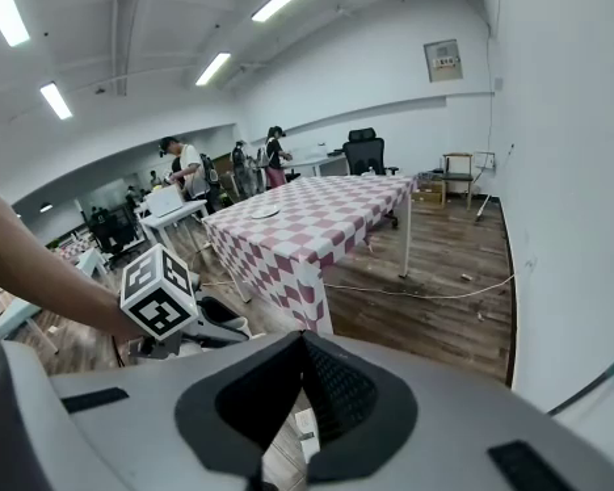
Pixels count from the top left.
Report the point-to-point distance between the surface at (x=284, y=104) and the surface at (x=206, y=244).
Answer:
The distance separating the surface at (x=284, y=104) and the surface at (x=206, y=244) is roughly 3.27 m.
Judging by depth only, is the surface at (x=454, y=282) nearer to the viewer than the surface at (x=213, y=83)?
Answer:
Yes
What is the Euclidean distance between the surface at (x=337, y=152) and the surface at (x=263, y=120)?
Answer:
A string stretched from the surface at (x=337, y=152) to the surface at (x=263, y=120) would measure 2.32 m.
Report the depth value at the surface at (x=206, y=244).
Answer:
Looking through the camera, the surface at (x=206, y=244) is about 2.78 m away.
